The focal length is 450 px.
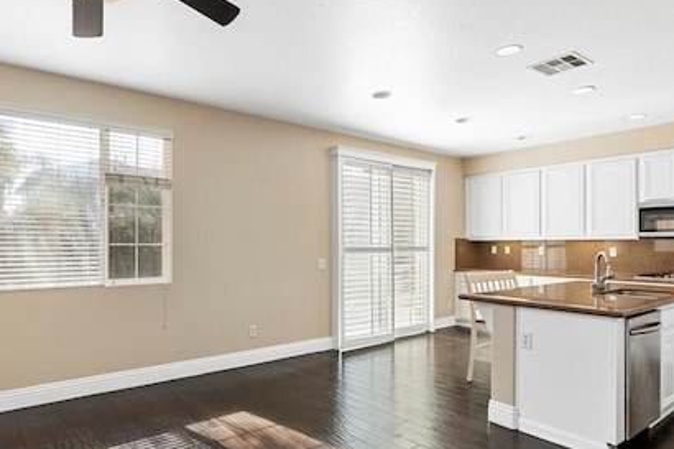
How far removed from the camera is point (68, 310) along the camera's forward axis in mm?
3613

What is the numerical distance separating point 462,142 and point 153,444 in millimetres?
5245

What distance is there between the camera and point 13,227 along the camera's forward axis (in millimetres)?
3377

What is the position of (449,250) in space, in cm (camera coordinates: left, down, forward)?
(-175, 43, 725)

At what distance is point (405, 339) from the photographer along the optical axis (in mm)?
6178

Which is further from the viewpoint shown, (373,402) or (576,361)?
(373,402)

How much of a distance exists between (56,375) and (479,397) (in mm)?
3576

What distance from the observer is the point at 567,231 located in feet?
20.7

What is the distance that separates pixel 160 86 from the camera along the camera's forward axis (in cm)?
397

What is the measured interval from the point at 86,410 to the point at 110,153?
2.18m

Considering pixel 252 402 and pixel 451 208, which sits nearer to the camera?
pixel 252 402

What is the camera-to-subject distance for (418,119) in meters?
5.18

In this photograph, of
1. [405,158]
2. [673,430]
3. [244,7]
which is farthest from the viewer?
[405,158]

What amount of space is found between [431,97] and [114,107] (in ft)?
9.72

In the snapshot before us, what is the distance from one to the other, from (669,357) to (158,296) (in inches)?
166

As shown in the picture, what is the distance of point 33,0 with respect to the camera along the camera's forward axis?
2544 millimetres

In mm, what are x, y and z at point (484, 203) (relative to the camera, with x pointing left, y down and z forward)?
(-2278, -322, 7267)

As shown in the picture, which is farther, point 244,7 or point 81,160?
point 81,160

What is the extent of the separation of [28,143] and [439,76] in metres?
3.43

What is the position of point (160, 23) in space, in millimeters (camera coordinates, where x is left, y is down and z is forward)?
(1148, -1290, 2855)

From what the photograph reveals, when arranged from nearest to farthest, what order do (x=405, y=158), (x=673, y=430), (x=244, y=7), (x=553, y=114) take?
1. (x=244, y=7)
2. (x=673, y=430)
3. (x=553, y=114)
4. (x=405, y=158)

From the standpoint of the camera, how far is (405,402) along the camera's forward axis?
149 inches

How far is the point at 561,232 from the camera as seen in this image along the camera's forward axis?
6.37 metres
